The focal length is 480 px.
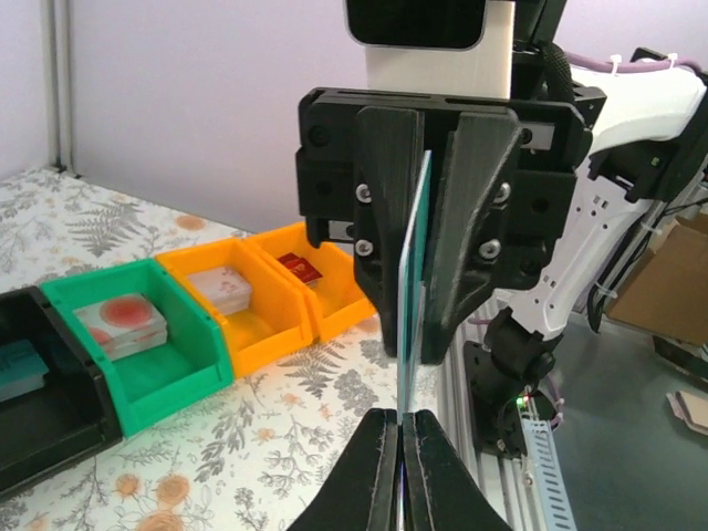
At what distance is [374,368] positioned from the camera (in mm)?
656

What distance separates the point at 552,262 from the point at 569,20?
381mm

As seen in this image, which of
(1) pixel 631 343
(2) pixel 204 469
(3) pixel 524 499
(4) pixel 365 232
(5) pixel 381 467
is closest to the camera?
(5) pixel 381 467

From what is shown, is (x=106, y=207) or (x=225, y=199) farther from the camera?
(x=225, y=199)

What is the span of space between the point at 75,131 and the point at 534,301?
805mm

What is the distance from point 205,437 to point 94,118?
613mm

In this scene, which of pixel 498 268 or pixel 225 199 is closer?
pixel 498 268

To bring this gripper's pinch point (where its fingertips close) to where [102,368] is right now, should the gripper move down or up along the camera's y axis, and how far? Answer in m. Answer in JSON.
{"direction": "down", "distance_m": 0.059}

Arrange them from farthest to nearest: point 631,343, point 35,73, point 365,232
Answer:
point 631,343 > point 35,73 > point 365,232

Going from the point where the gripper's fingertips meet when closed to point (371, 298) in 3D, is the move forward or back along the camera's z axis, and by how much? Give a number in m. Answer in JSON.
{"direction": "forward", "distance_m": 0.068}

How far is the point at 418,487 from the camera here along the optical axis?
6.5cm

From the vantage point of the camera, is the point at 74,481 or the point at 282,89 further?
the point at 282,89

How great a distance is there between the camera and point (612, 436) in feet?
2.181

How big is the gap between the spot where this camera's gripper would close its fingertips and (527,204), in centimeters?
11.4

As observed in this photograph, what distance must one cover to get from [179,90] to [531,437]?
75.5 cm

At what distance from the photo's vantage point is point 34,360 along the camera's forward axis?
50.8 centimetres

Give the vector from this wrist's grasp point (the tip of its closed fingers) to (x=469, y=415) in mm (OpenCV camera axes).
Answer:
(146, 166, 535)

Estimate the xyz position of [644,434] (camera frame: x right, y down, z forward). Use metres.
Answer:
(0.441, 0.256, 0.688)

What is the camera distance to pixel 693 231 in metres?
0.822

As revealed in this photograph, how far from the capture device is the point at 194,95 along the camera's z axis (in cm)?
80.4

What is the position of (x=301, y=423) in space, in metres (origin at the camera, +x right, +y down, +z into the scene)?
(-0.059, 0.180, 0.555)

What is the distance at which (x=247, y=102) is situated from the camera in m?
0.800

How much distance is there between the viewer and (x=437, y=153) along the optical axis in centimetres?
15.6

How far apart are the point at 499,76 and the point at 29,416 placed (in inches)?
20.62

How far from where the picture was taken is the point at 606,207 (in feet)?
1.543

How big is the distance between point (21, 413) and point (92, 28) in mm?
588

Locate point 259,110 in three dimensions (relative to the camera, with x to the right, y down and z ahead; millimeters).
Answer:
(-154, -256, 803)
